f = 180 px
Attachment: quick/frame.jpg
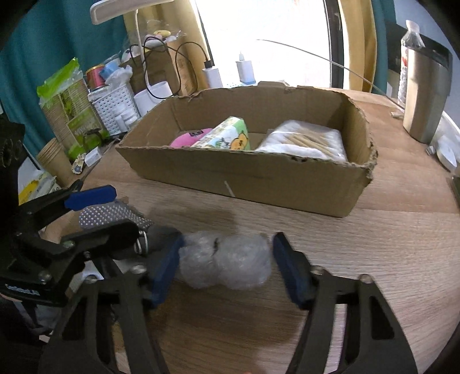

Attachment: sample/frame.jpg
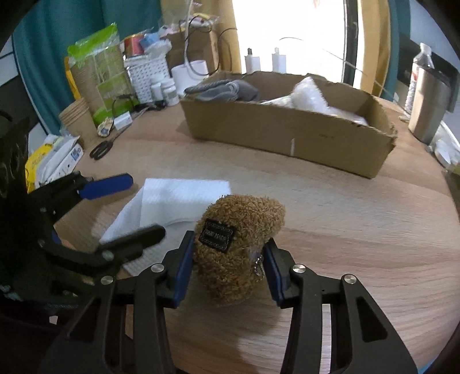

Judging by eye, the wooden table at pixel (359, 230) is 13.1 cm from the camera.
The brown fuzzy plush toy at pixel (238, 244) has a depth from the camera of 9.7 cm.
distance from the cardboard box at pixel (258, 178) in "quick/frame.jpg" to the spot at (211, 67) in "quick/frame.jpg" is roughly 29.4 cm
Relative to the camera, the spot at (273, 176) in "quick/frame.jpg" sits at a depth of 12.1 cm.
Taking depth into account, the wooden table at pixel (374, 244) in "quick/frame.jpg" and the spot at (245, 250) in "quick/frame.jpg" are 11.7 cm apart.
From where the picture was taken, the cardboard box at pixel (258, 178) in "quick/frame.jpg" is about 13.0 cm away.
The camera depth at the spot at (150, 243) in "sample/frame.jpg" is 12.1 cm.
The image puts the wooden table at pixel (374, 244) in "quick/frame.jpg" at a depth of 10.7 cm.
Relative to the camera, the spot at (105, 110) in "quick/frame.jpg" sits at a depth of 32.7 cm.
